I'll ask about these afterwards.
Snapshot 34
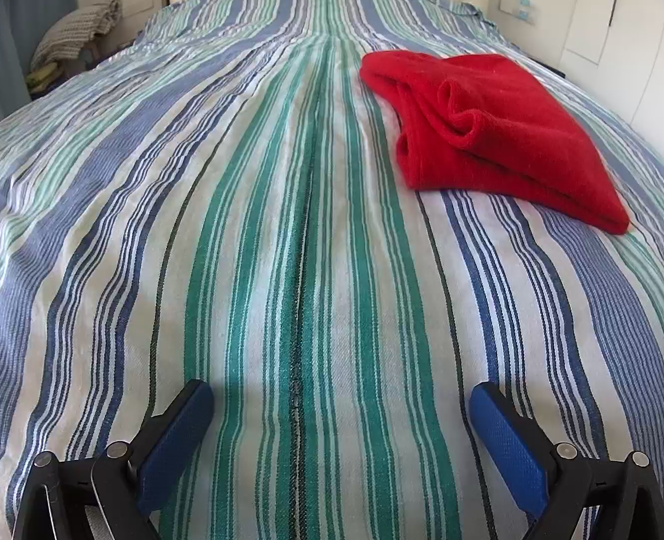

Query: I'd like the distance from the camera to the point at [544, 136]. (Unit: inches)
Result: 5.7 in.
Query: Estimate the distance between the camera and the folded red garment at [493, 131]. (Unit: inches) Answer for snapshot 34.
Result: 5.4 in.
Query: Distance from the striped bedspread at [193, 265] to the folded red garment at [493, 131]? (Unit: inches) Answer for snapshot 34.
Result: 6.3 in.
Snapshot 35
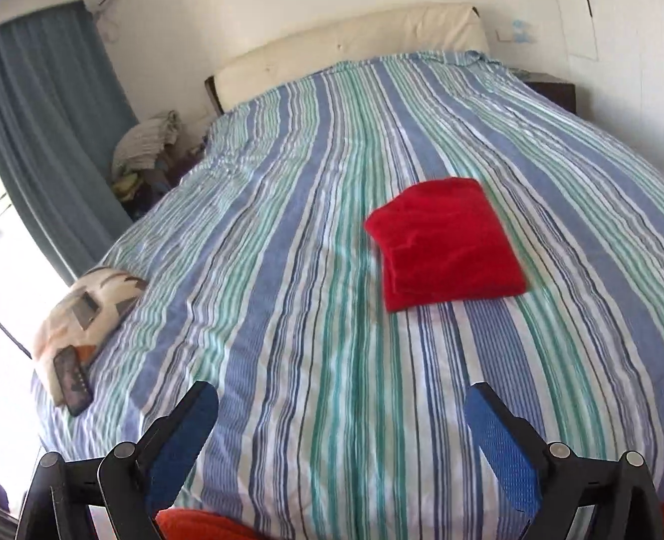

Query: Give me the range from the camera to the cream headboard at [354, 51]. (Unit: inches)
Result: 54.6 in.
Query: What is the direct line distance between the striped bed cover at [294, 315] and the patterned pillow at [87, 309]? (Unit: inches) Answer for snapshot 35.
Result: 23.6 in.
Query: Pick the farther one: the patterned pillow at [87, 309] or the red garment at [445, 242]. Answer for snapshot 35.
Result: The patterned pillow.
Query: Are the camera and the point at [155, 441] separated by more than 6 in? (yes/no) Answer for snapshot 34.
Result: No.
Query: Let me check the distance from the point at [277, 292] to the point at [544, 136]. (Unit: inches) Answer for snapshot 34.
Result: 7.1 in.
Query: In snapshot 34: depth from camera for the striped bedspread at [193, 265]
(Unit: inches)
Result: 4.6 in.
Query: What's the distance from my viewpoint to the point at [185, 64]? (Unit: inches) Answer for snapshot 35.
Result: 65.6 in.
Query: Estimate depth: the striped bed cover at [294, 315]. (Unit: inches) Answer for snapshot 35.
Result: 16.8 in.
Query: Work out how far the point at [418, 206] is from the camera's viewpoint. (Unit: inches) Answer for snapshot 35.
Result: 18.5 in.
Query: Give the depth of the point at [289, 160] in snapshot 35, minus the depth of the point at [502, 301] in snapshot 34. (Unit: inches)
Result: 34.5 in.
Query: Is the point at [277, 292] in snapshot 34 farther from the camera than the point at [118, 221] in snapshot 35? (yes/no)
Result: No.
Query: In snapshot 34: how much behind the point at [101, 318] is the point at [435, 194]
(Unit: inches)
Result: 2.2 in.
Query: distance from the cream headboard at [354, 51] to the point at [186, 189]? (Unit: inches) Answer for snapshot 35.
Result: 45.0 in.
